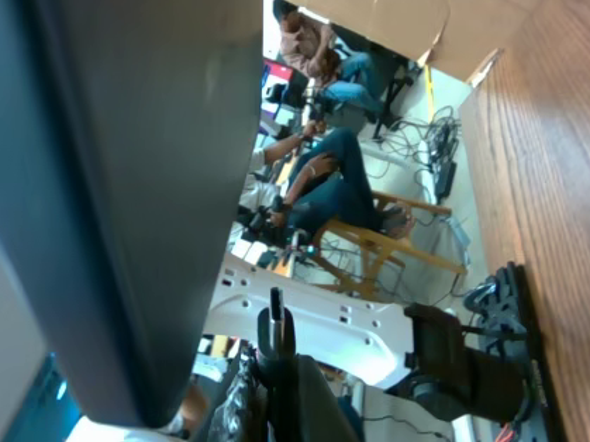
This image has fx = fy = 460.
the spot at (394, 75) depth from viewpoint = 339 cm
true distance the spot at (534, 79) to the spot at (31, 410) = 452 cm
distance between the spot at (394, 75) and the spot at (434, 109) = 78 cm
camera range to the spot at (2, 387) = 376 cm
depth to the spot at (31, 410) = 388 cm
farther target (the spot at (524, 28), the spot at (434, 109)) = the spot at (434, 109)
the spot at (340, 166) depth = 201 cm
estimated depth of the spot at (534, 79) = 64 cm
